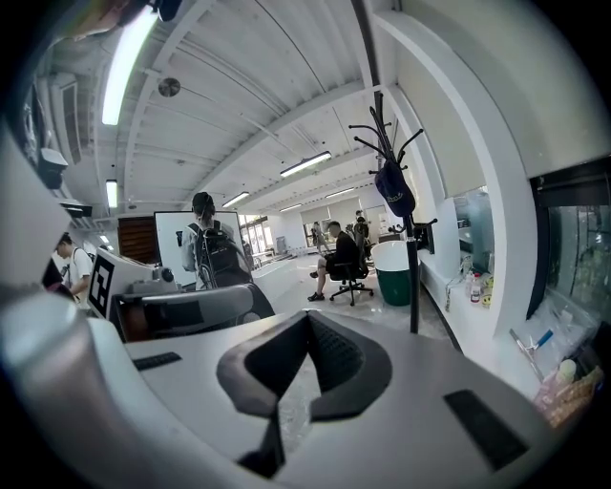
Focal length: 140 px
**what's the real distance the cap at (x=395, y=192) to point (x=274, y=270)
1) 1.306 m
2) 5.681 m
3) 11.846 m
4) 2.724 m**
4) 2.724 m

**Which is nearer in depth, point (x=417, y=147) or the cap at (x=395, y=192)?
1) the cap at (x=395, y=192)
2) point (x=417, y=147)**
1) the cap at (x=395, y=192)

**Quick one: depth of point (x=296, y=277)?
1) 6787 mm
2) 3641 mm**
2) 3641 mm

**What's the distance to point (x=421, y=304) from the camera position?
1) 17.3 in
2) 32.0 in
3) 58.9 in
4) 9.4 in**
3) 58.9 in

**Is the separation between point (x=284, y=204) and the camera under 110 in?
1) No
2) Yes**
1) No

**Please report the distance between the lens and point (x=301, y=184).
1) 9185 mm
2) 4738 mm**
2) 4738 mm

